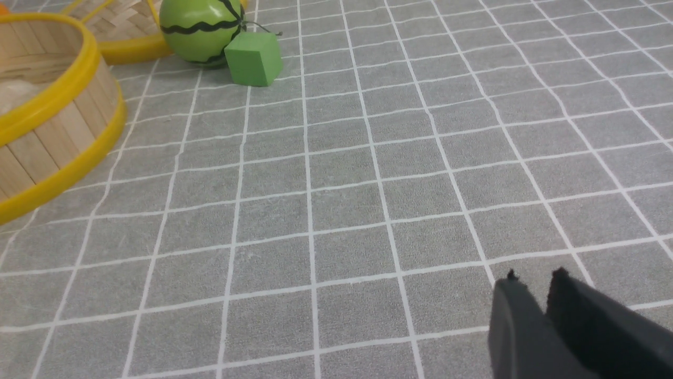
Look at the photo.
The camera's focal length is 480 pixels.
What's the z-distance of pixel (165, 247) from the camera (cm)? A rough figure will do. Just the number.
30
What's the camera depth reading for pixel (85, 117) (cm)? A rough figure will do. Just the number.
35
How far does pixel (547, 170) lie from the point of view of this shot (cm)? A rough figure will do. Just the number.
31
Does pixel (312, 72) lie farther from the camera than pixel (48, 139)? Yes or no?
yes
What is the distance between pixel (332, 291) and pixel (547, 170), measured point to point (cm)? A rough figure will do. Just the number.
16
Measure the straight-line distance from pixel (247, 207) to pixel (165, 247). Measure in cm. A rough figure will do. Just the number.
6
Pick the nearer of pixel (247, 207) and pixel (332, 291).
pixel (332, 291)
